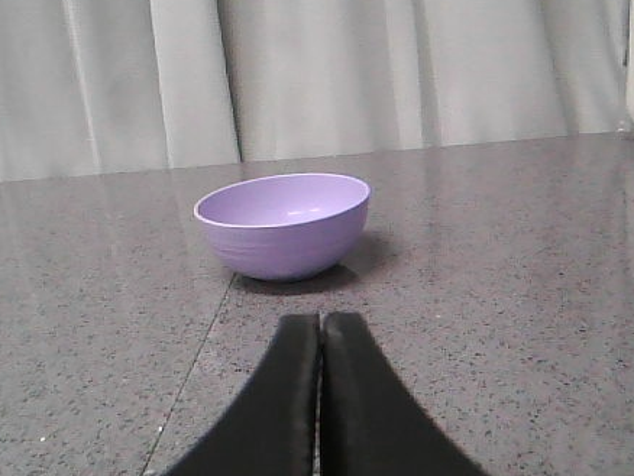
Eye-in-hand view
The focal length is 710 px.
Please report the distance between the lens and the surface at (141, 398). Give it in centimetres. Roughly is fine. 41 centimetres
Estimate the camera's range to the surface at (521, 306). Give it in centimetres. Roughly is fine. 46 centimetres
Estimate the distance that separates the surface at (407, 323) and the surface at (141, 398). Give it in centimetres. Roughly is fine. 16 centimetres
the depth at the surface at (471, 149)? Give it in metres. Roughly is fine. 0.87 metres
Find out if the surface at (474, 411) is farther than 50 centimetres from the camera no
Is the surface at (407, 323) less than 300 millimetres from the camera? no
